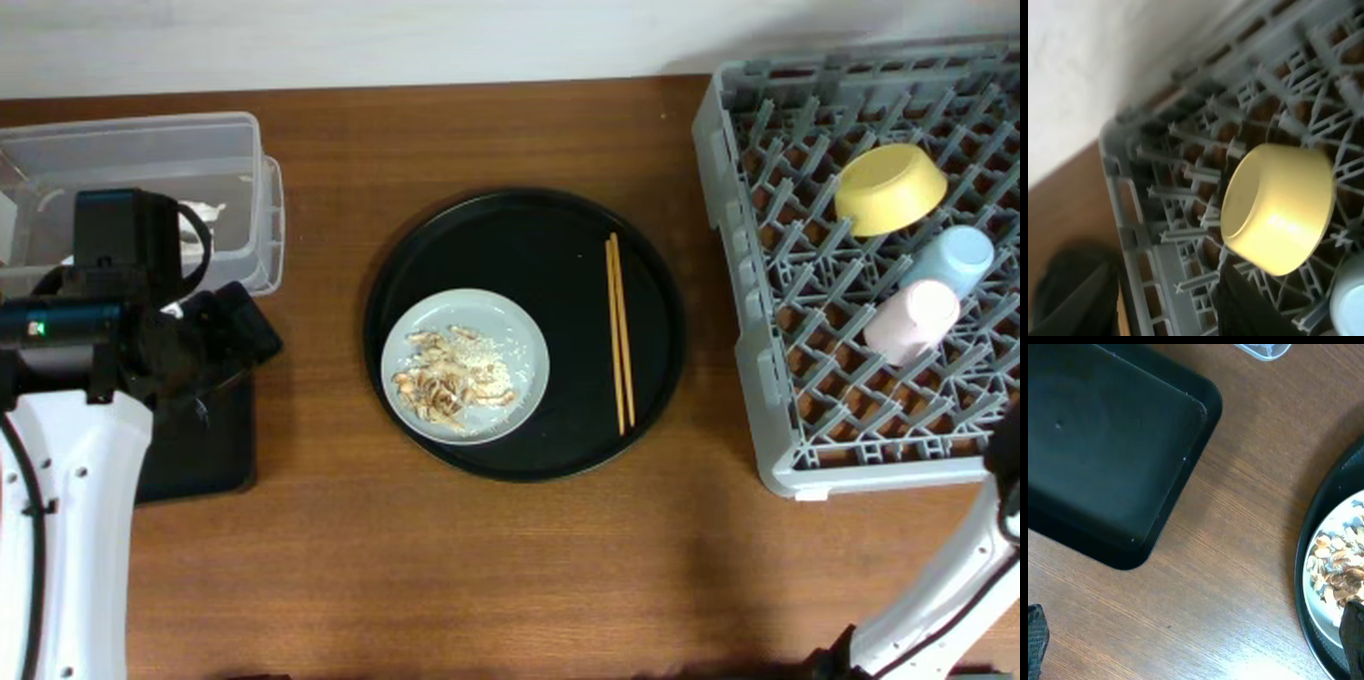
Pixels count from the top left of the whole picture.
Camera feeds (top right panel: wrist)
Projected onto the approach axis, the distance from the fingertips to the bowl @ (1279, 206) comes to 13.0 cm.
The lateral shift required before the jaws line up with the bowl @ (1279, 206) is 8.8 cm right.
